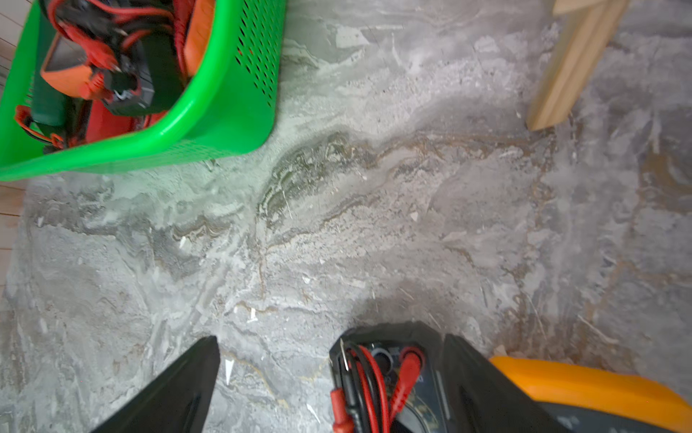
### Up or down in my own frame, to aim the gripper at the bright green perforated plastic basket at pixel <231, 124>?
Up.

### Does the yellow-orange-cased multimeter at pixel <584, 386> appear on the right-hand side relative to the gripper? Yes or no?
Yes.

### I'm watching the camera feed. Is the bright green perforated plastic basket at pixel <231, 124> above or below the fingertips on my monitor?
Above.

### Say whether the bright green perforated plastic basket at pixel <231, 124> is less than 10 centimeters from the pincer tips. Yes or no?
No.

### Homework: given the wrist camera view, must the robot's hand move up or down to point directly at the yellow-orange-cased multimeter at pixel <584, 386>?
Down.

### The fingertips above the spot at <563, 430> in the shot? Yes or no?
Yes.

